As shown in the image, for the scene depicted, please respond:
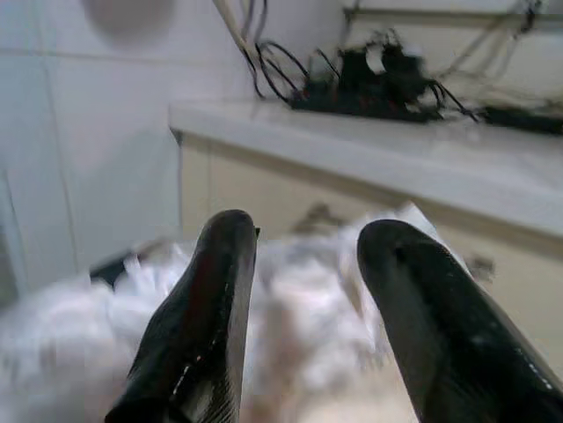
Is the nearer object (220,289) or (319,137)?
(220,289)

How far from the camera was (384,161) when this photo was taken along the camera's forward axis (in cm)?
39.7

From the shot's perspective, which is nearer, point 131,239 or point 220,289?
point 220,289

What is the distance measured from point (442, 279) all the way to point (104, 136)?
0.48 m

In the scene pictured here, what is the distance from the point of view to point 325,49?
2.689 ft

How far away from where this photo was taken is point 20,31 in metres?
0.36

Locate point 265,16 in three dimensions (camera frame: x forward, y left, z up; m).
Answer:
(0.629, 0.029, 0.341)

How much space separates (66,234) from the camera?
455 mm

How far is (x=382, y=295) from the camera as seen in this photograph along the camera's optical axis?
0.279ft

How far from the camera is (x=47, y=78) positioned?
0.39 meters

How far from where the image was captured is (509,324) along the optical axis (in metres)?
0.06

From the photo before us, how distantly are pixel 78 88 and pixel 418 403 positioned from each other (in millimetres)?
474

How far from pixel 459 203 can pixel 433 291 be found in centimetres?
34.4

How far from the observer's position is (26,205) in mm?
408

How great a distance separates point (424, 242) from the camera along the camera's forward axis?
0.08 meters

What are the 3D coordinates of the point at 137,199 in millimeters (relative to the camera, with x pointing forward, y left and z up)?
(532, 216, 13)

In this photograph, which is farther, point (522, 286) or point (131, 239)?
point (131, 239)

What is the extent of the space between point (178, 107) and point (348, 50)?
1.424ft

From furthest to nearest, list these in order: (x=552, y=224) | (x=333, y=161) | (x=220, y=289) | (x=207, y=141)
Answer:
(x=207, y=141), (x=333, y=161), (x=552, y=224), (x=220, y=289)

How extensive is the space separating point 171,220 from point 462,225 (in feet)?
1.45

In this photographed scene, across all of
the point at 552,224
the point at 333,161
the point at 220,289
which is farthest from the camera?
the point at 333,161

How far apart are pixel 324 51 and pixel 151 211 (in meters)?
0.54

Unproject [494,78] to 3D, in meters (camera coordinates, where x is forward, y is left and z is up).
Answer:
(0.732, -0.442, 0.269)
